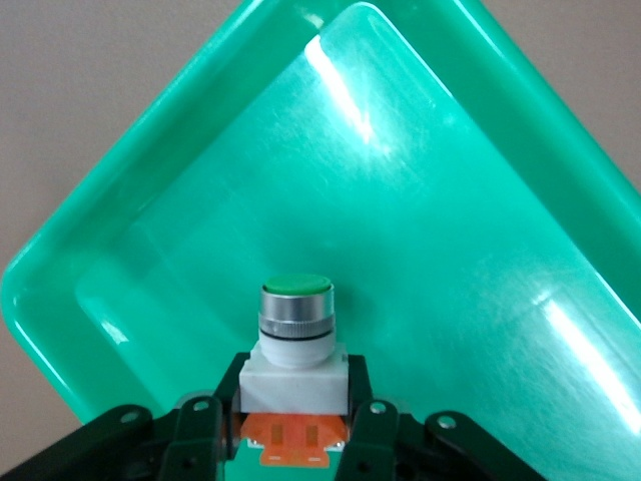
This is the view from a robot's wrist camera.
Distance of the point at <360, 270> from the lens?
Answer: Along the camera's viewing axis, the point at <360, 270> is 17.7 cm out.
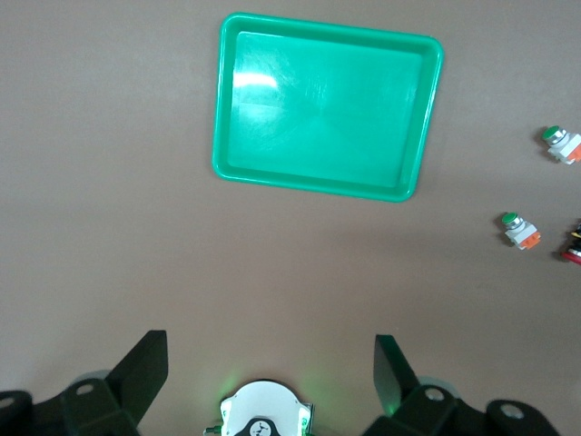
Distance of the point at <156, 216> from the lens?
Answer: Along the camera's viewing axis, the point at <156, 216> is 63.1 cm out.
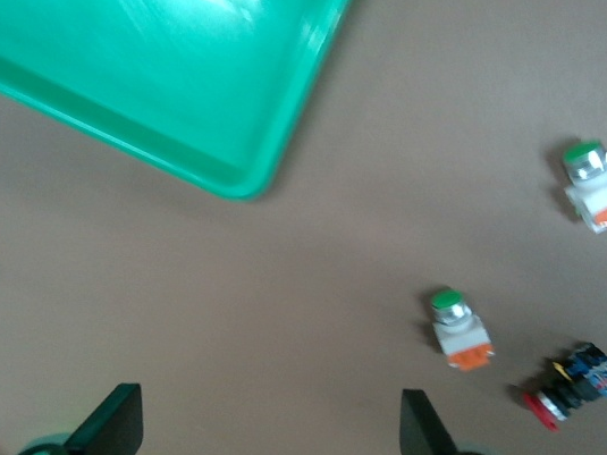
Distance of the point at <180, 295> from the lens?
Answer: Along the camera's viewing axis, the point at <180, 295> is 39.6 cm out.
